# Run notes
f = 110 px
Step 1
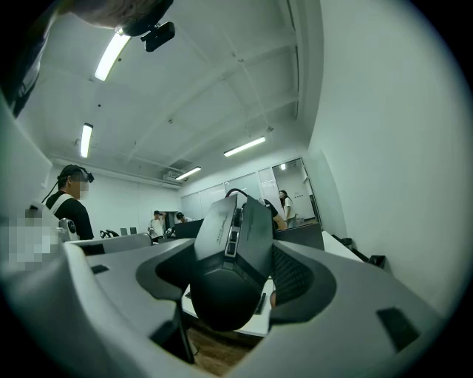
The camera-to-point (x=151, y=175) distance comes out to 12 feet.
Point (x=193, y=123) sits 8 feet from the camera.
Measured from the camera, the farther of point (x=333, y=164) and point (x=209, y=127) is point (x=209, y=127).
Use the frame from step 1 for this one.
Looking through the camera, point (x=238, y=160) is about 12 feet away.
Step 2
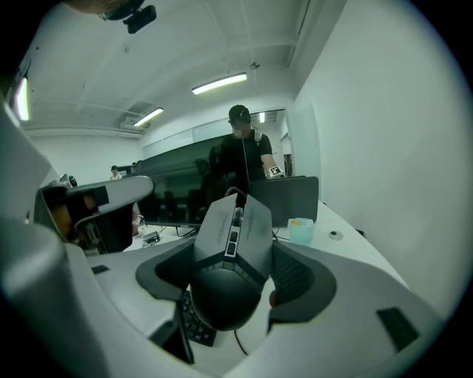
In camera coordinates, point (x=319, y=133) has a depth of 5 feet.
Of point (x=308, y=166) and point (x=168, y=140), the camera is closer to point (x=308, y=166).
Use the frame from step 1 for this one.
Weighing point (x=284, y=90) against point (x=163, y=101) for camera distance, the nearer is point (x=163, y=101).
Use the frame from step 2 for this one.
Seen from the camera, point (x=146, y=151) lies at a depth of 11 feet.
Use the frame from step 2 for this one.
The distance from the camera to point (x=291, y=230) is 1 foot.
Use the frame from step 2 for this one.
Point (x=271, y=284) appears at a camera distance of 1 foot.
